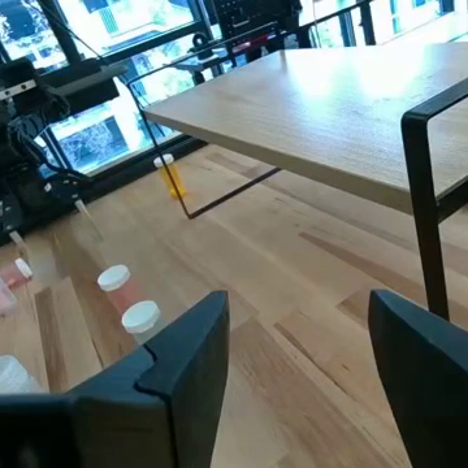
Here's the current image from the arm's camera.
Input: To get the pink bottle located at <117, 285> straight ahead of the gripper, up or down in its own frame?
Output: The gripper should go down.
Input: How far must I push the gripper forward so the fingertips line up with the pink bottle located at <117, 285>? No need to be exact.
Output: Around 21 cm to go.
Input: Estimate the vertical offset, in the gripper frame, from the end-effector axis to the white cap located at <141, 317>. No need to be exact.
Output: Shift 10 cm down.
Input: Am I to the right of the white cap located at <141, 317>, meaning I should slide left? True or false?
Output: true
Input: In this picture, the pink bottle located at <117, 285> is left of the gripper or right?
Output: My answer: left.
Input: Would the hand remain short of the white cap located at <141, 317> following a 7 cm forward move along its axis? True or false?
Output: true
